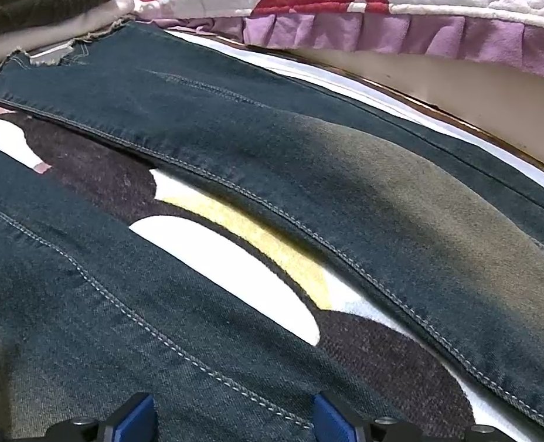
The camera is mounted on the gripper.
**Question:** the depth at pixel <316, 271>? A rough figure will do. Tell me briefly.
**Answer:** That's 218 millimetres.

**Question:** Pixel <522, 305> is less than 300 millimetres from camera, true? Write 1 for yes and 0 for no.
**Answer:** 1

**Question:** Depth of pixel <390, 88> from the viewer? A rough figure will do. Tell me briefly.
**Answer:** Pixel <390, 88> sits about 462 millimetres away.

